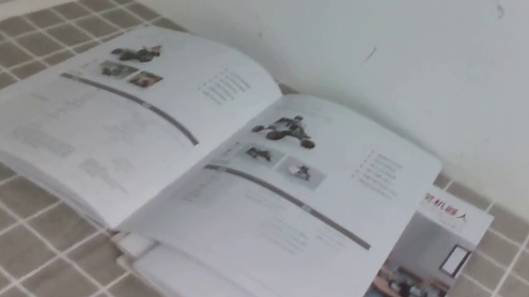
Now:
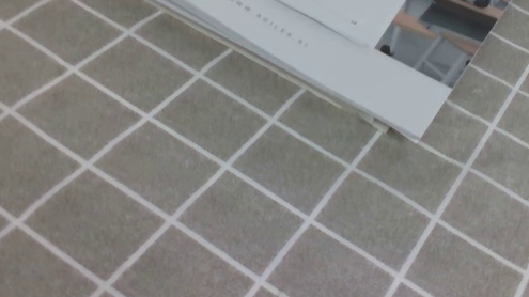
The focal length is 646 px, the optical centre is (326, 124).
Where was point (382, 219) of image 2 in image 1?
out of view
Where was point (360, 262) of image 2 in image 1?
out of view
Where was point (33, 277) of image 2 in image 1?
out of view
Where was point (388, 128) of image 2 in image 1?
out of view
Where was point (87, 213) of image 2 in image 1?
out of view
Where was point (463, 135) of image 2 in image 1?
out of view
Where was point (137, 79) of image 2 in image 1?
out of view
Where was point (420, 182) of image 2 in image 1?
out of view
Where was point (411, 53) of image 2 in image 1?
out of view
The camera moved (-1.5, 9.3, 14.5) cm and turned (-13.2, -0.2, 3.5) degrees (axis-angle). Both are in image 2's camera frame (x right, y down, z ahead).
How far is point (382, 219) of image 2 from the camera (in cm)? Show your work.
Match in image 1: out of view, so can't triangulate
Estimated depth ≈ 31.1 cm
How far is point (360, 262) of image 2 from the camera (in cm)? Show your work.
Match in image 1: out of view, so can't triangulate
Estimated depth ≈ 29.5 cm
